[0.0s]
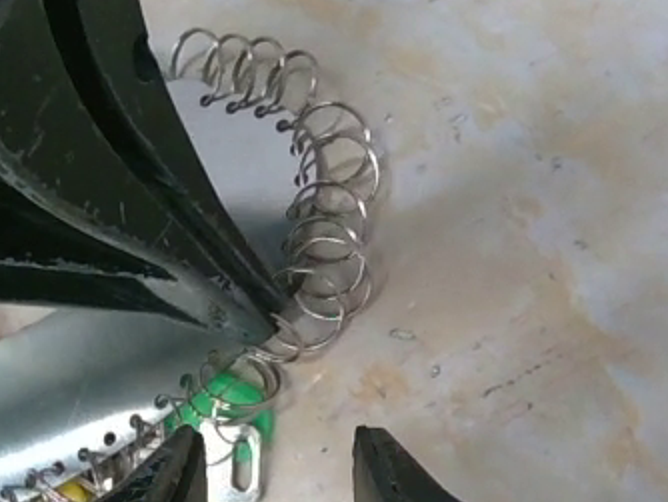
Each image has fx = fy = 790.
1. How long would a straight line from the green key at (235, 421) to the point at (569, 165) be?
About 11.1 cm
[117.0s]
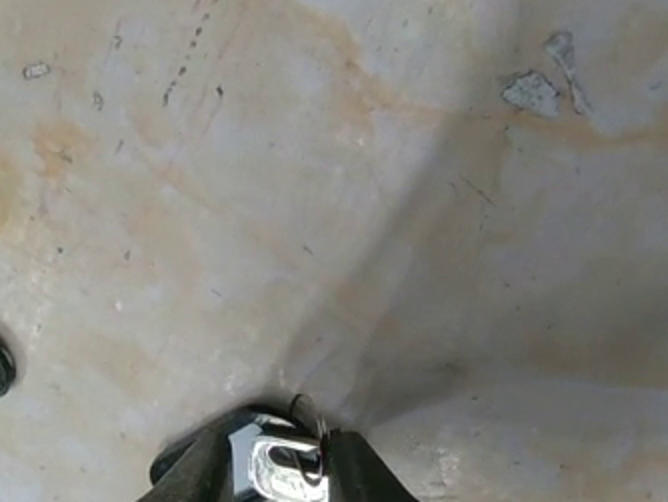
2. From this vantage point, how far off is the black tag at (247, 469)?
About 16.2 cm
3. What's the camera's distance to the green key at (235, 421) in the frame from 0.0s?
About 21.3 cm
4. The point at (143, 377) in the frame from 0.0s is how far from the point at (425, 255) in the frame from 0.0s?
About 8.5 cm
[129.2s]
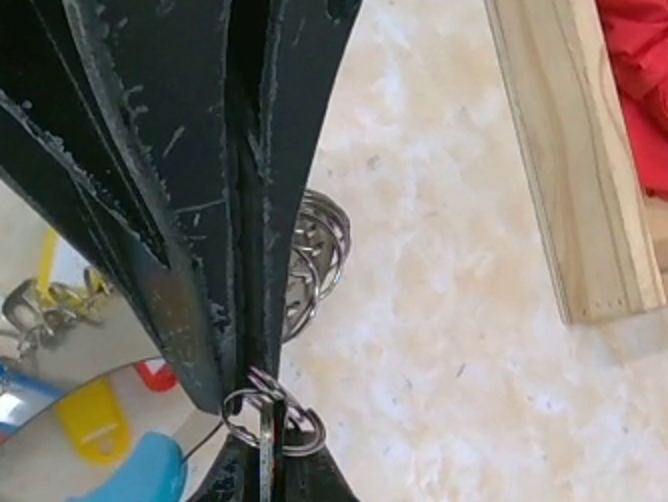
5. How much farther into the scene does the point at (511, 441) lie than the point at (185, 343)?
About 24.6 cm
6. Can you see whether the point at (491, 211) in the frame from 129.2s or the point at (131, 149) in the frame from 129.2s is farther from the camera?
The point at (491, 211) in the frame from 129.2s
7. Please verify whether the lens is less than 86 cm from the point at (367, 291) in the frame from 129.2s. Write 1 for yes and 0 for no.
1
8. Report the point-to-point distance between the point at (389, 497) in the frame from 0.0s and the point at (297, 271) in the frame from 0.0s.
About 12.1 cm
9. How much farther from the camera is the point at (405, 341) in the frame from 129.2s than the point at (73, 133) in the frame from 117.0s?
21.6 cm
